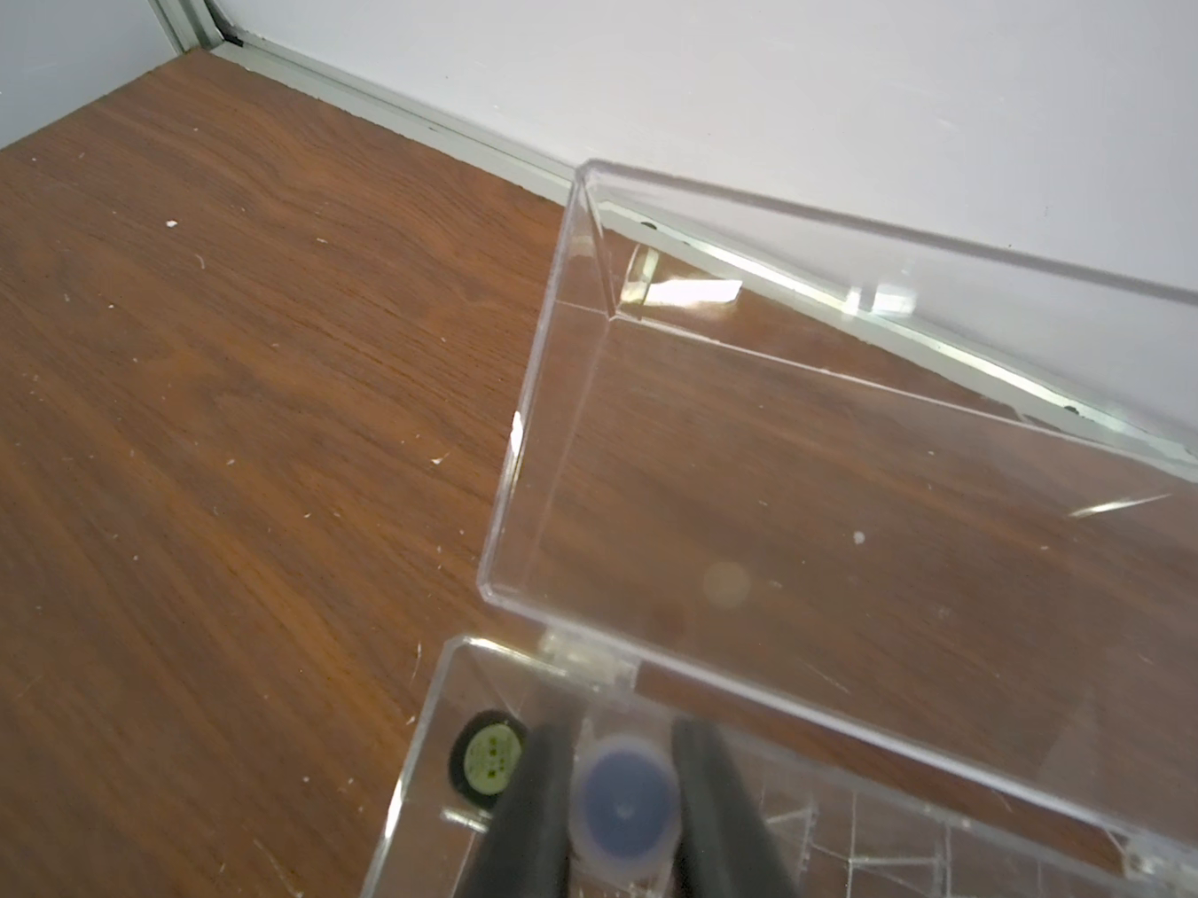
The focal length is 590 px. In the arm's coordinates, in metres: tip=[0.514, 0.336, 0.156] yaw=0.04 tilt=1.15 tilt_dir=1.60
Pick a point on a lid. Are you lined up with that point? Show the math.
Lid: pixel (1007, 507)
Spot straight below the gripper: (598, 752)
Offset right in the picture ≈ 0.189 m
Offset up in the picture ≈ 0.121 m
Picture right, in the arm's axes = (cos(yaw), sin(yaw)) = (cos(0.04), sin(0.04)) = (0.999, 0.040)
Picture up, in the arm's axes = (-sin(yaw), cos(yaw)) = (-0.040, 0.999)
Move = offset right × picture right + offset up × picture up = 0.189 × (0.999, 0.040) + 0.121 × (-0.040, 0.999) = (0.184, 0.128) m
Goal = tip + move = (0.514, 0.336) + (0.184, 0.128) = (0.698, 0.464) m
Distance to move = √(0.184² + 0.128²) = 0.224 m
Lined up (within 0.02 m)? 0.224 ≥ 0.02, so no
